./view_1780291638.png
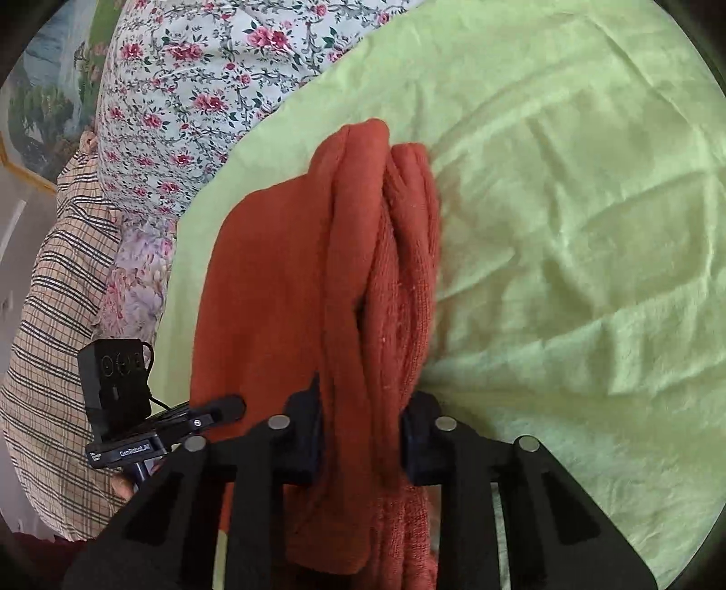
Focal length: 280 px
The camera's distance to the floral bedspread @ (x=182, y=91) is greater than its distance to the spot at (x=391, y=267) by 16.5 centimeters.
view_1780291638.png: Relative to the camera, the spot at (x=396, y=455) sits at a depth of 8.0 centimeters.
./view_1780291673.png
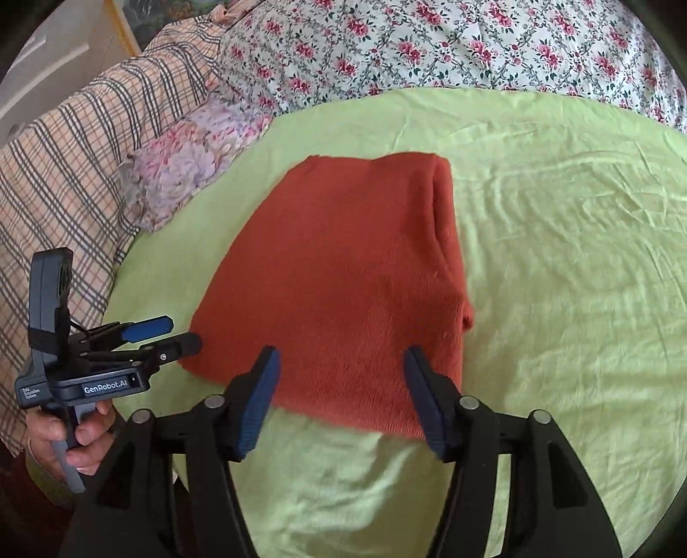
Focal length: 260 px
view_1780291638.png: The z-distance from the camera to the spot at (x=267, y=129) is 31.1 centimeters.
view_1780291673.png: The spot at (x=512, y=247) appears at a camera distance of 20.3 centimeters.
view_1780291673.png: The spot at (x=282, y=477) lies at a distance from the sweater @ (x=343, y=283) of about 15.1 centimeters.
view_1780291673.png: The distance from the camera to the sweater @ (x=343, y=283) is 19.4 centimeters.
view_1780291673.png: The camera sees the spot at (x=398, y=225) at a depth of 22.4 centimeters.
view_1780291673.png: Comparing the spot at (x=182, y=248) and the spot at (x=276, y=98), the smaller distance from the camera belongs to the spot at (x=182, y=248).
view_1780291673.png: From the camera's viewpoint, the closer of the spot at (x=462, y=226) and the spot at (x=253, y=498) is the spot at (x=253, y=498).
